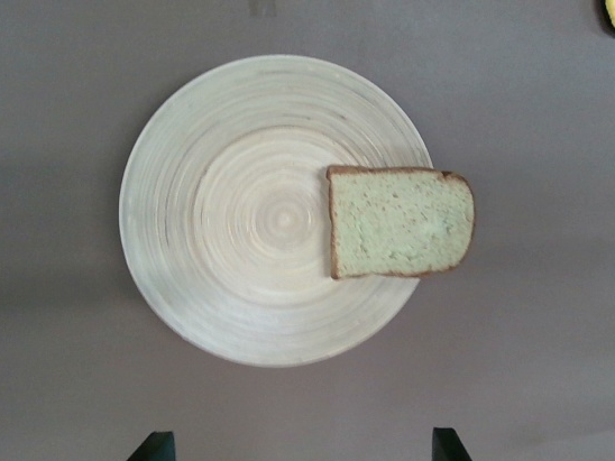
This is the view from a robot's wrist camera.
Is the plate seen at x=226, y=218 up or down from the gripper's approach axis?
up
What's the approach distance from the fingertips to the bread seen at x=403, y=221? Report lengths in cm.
27.4 cm
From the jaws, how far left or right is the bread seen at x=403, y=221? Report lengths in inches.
right 3.1 in
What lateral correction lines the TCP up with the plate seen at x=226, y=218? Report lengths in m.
left 0.095 m
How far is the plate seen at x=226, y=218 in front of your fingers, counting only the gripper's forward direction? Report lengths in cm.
27.0 cm
